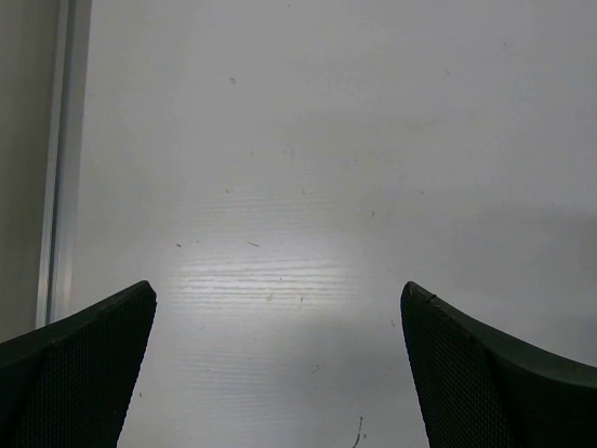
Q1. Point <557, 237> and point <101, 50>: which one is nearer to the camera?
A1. point <557, 237>

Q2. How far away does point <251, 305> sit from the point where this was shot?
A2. ~39.1 centimetres

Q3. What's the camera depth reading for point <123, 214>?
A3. ~41.5 centimetres

